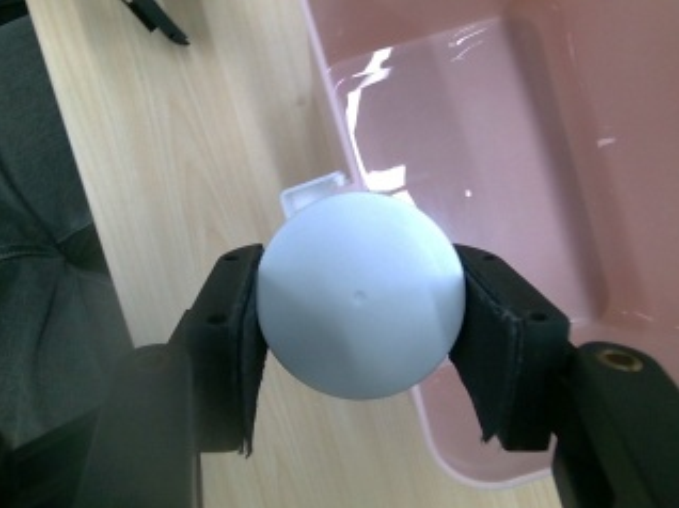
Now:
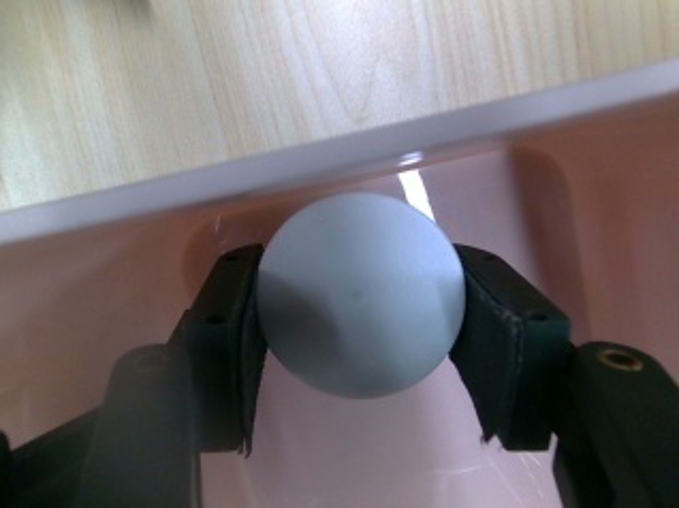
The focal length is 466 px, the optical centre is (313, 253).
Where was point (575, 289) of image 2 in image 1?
[552, 92]
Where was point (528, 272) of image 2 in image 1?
[523, 84]
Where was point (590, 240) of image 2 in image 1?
[557, 62]
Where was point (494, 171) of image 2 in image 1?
[496, 27]
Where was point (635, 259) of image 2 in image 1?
[583, 63]
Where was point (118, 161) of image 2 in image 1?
[281, 35]
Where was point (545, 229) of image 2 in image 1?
[530, 58]
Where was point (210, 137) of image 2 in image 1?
hidden
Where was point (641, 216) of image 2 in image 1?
[582, 34]
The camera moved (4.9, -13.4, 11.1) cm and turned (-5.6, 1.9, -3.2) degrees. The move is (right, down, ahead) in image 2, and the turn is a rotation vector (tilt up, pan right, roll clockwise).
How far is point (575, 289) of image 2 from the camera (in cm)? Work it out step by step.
Match in image 1: (552, 92)
Lens distortion: small
Without the rotation = (552, 92) rotated by (5.6, -1.9, 3.2) degrees = (551, 56)
Parallax in y = 56 - 289 = -233 px
Pixels from centre = 56 - 253 = -197 px
Depth = (focal length * move down - pixels from centre * move ahead) / parallax = (466 * (-13.4) - (-197) * 11.1) / (-233) = (-6244.4 - (-2186.7)) / (-233) = -4057.7 / (-233) = 17.4 cm
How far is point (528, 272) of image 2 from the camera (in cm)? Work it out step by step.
Match in image 1: (523, 84)
Lens distortion: small
Without the rotation = (523, 84) rotated by (5.6, -1.9, 3.2) degrees = (523, 46)
Parallax in y = 46 - 272 = -226 px
Pixels from centre = 46 - 253 = -207 px
Depth = (focal length * move down - pixels from centre * move ahead) / parallax = (466 * (-13.4) - (-207) * 11.1) / (-226) = (-6244.4 - (-2297.7)) / (-226) = -3946.7 / (-226) = 17.5 cm
